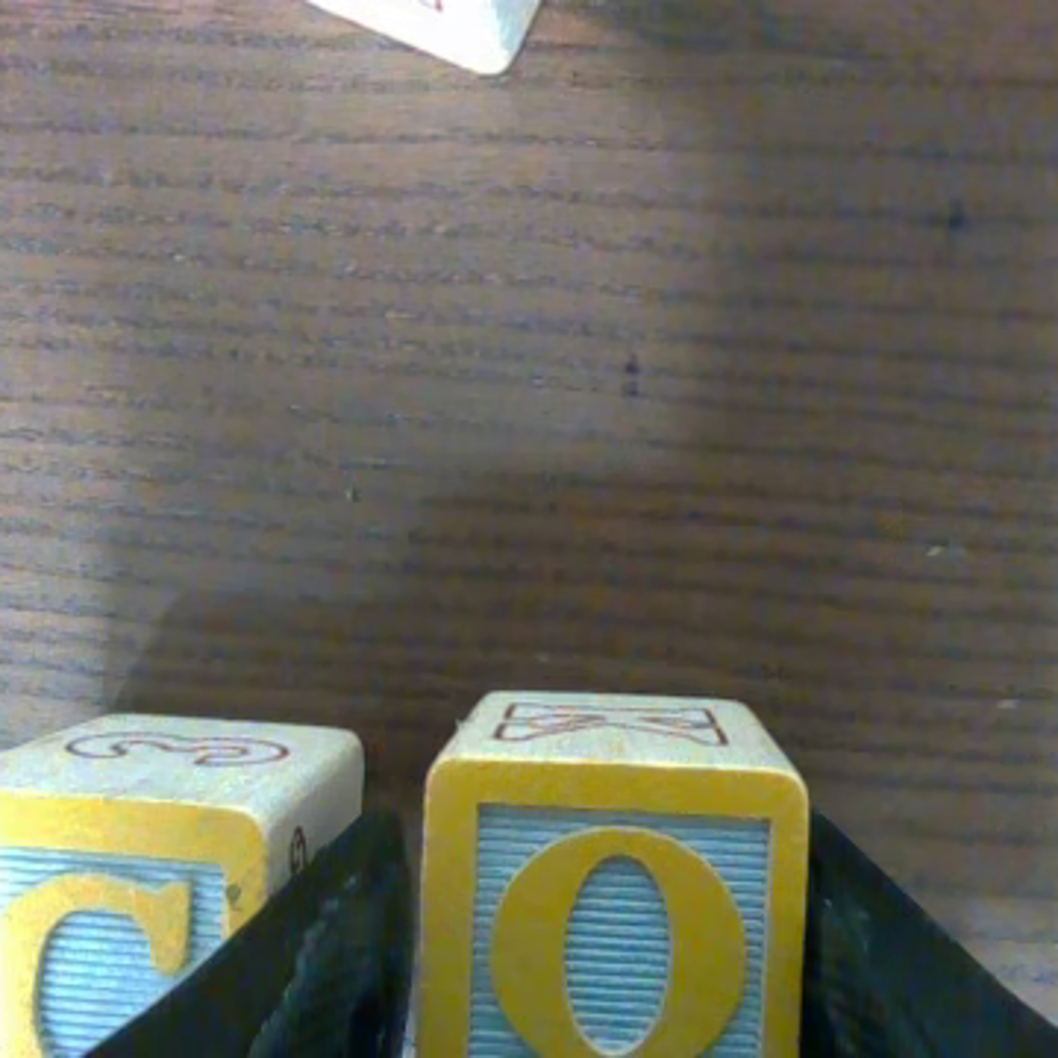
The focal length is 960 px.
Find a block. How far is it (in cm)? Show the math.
Location: (615, 806)
Edge pixels: (424, 875), (806, 875)
Apparent span = 806 - 424 = 382 px
Physical span: about 2.9 cm
Distance = focal length * physical span / apparent span = 960 * 2.9 / 382 = 7.3 cm
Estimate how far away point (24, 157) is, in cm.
10.5
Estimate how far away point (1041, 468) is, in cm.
10.2
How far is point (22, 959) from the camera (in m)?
0.075
